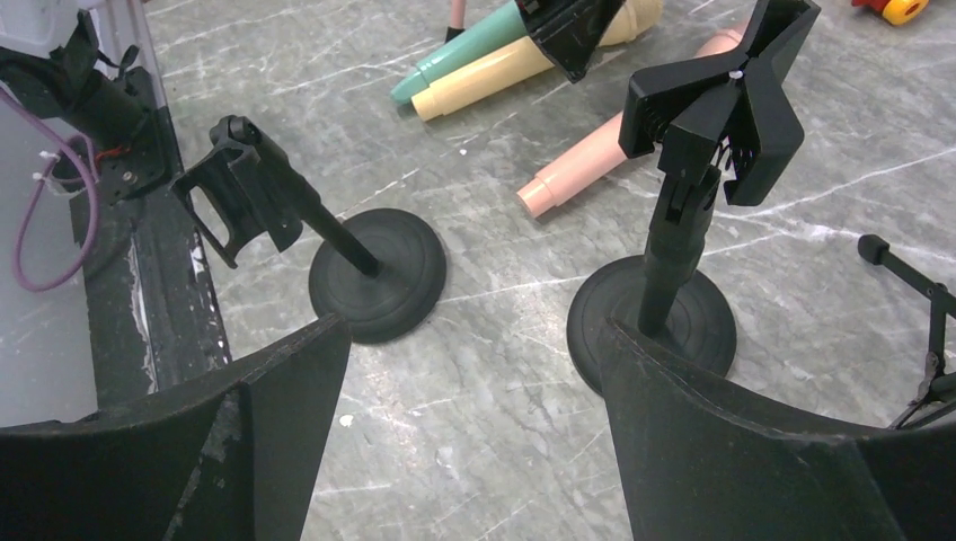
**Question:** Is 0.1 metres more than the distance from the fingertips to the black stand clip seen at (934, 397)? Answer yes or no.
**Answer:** No.

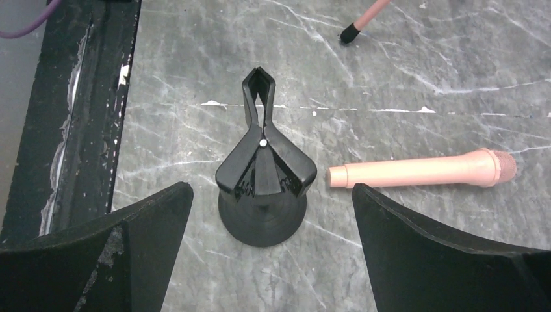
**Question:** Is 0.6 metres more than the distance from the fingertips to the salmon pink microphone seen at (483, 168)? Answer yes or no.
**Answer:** Yes.

